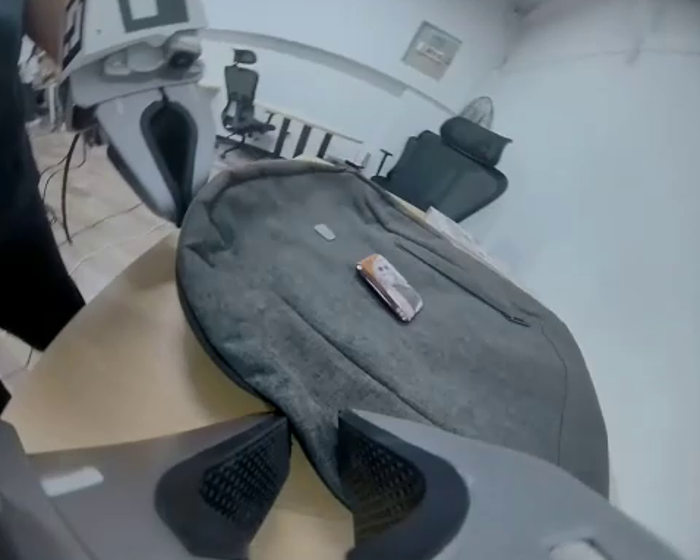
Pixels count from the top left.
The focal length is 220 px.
the surface at column 464, row 207 observed depth: 0.85m
the surface at column 486, row 236 depth from viewpoint: 1.25m
spatial distance the surface at column 147, row 134 to the surface at column 486, row 236: 1.50m
camera-to-surface at column 317, row 346 distance: 0.13m
depth reading for the surface at column 306, row 260: 0.17m
depth at the surface at column 147, row 134: 0.10m
